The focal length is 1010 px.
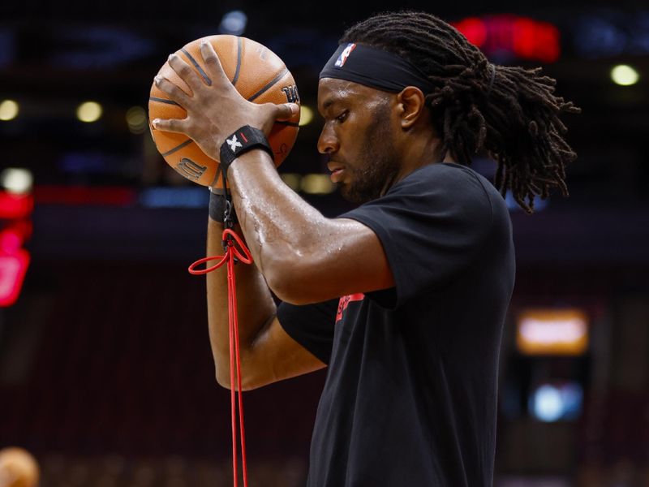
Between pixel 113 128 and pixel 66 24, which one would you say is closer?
pixel 66 24

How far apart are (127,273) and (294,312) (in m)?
10.8

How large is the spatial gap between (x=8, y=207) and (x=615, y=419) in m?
7.53

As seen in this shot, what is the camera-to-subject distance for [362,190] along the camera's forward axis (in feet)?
6.92

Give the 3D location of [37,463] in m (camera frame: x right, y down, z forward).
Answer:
(-3.09, 2.37, 10.84)

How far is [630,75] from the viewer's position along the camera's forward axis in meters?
11.5

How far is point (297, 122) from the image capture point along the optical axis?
7.20 feet

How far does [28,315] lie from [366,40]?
1175cm

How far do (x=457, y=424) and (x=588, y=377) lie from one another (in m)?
11.0

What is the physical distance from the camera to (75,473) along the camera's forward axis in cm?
1068

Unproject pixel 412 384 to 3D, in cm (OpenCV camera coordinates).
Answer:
(16, 26, 188)

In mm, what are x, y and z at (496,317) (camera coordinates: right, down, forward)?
(341, 148, 2002)

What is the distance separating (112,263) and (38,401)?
198 cm

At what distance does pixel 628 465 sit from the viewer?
10.4m

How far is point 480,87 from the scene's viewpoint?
2.10m

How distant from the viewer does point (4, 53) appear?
11.1 m

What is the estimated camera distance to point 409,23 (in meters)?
2.15

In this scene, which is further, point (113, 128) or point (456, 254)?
point (113, 128)

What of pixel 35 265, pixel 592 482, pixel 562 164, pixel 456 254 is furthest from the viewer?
pixel 35 265

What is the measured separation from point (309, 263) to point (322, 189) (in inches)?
441

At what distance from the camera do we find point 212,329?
8.38ft

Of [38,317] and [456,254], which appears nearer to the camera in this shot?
[456,254]

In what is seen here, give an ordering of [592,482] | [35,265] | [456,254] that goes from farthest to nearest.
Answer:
[35,265] > [592,482] > [456,254]
